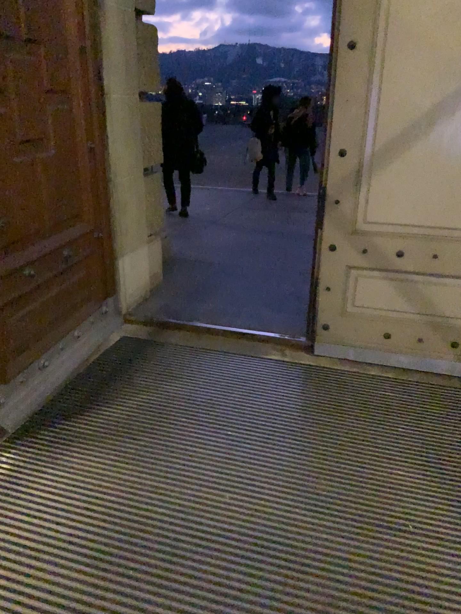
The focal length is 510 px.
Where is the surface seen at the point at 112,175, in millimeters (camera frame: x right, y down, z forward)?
(-755, -811, 3309)

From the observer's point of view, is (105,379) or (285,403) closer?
(285,403)

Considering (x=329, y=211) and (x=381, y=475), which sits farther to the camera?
(x=329, y=211)

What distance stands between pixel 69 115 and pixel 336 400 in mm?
2101

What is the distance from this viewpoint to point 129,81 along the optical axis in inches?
134

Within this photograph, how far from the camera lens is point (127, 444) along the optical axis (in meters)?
2.37

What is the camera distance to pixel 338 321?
125 inches

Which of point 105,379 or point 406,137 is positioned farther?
point 105,379

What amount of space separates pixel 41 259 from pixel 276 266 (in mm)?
2592

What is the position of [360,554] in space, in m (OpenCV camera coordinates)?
(0.46, 0.90, 1.81)

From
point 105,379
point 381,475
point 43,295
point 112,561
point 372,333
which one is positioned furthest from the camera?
point 372,333

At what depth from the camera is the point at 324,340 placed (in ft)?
10.6

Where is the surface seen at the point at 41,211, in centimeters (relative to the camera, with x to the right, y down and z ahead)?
(-94, -45, 255)

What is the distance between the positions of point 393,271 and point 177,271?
2.18 meters

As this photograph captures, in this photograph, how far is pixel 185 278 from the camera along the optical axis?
4.43 meters

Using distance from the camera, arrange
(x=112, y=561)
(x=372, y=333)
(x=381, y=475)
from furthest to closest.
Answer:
1. (x=372, y=333)
2. (x=381, y=475)
3. (x=112, y=561)

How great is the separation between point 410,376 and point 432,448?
68 cm

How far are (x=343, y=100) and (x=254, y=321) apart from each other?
1.55 meters

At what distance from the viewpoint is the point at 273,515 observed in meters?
1.98

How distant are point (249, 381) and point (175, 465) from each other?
798 millimetres

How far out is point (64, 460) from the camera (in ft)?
7.40

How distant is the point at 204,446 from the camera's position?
237cm

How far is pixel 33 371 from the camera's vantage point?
2598mm
